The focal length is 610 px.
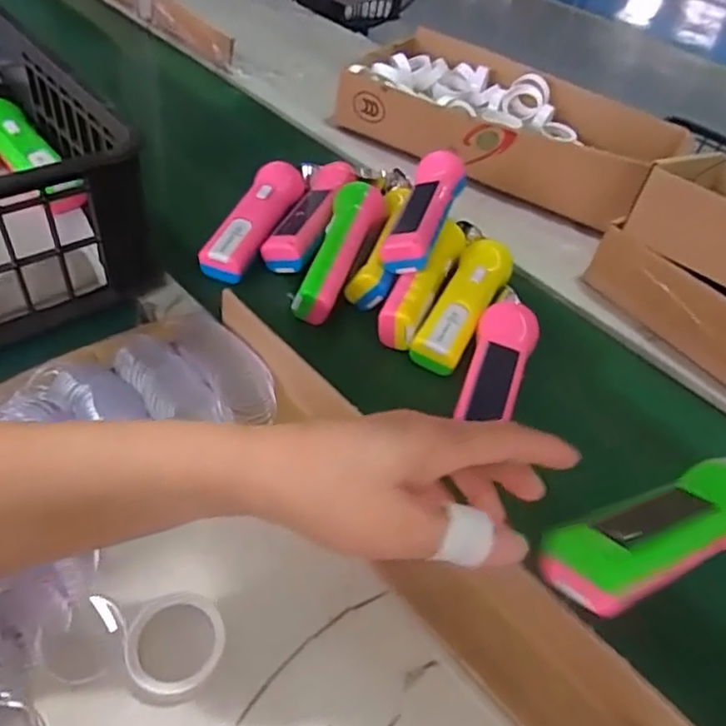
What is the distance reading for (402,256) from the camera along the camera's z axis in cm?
54.1

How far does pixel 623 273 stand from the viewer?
1.979 feet

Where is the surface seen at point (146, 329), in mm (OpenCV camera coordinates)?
(-172, -27, 486)

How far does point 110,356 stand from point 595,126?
693 millimetres

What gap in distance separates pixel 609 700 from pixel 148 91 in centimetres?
98.4

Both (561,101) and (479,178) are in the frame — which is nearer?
(479,178)

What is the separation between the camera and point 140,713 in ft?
1.05

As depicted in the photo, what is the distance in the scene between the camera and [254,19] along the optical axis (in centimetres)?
116.9

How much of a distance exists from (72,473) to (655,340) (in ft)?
1.76

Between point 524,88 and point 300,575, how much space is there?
0.74 m

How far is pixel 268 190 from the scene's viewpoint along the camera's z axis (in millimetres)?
624

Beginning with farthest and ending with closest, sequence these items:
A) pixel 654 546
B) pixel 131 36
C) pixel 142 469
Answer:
pixel 131 36, pixel 654 546, pixel 142 469

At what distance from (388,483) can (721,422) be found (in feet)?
1.37

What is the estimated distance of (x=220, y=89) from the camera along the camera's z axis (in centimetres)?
90.2

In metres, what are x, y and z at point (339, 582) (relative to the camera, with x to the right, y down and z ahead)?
(-0.015, 0.136, 0.380)

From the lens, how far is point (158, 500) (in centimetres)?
24.6

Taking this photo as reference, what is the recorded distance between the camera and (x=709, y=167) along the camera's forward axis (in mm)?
600

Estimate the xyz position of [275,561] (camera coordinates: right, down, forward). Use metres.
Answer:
(-0.055, 0.124, 0.381)

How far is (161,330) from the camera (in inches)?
19.21

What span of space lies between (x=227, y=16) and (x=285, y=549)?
1.14 meters

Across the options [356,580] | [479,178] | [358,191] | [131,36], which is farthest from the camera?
[131,36]

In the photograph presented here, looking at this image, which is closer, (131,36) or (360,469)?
(360,469)

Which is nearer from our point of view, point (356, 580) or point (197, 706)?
point (197, 706)
